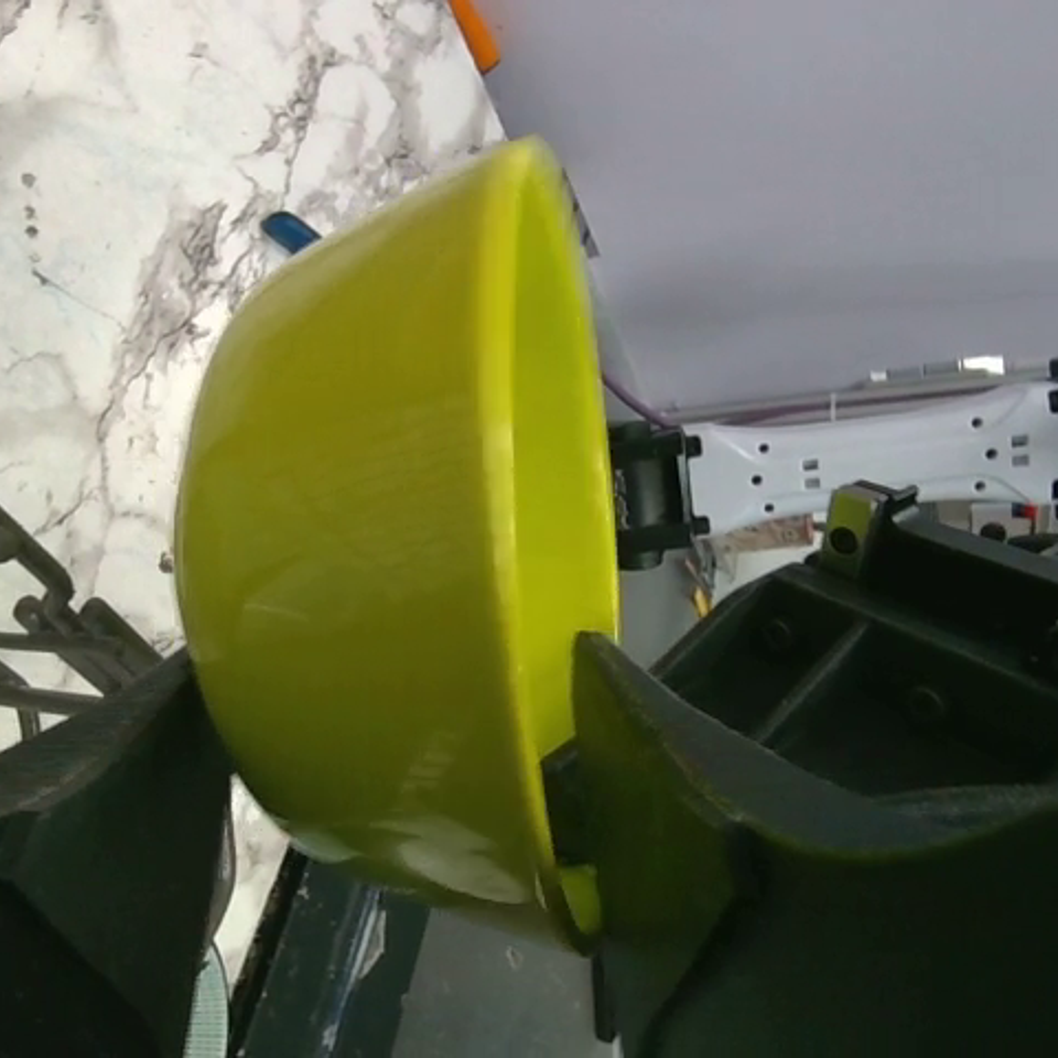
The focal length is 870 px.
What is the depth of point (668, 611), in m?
0.941
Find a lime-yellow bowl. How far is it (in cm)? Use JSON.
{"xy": [373, 530], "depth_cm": 8.8}
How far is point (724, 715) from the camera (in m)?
0.163
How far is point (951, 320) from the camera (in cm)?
74.8
